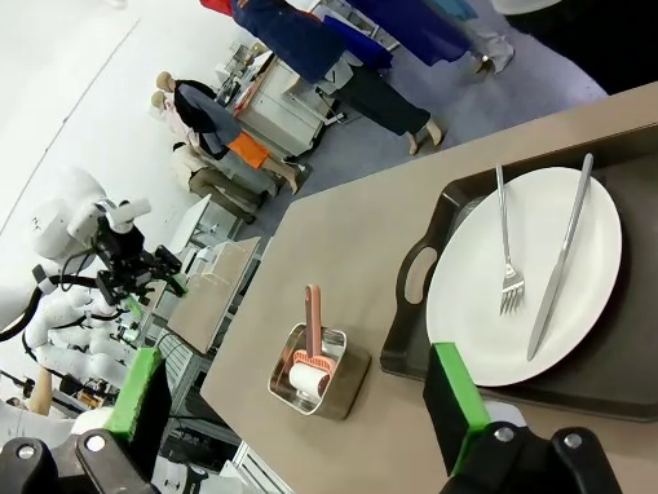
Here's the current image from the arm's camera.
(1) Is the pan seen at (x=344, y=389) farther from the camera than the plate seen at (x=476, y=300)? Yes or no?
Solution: Yes
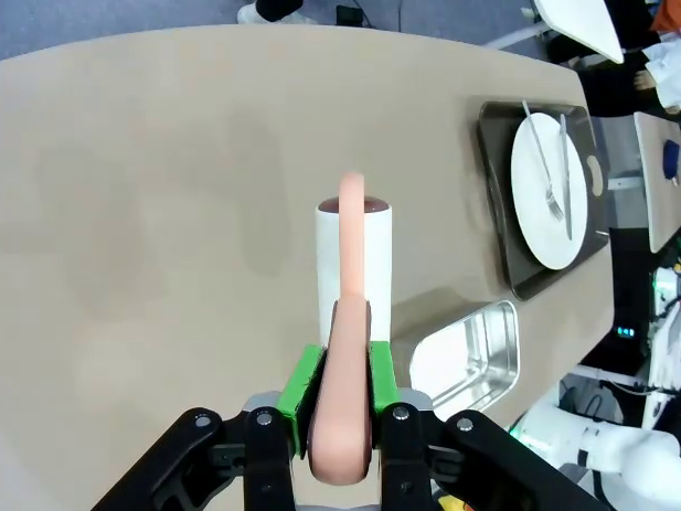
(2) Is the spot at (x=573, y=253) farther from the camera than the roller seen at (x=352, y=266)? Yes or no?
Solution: Yes
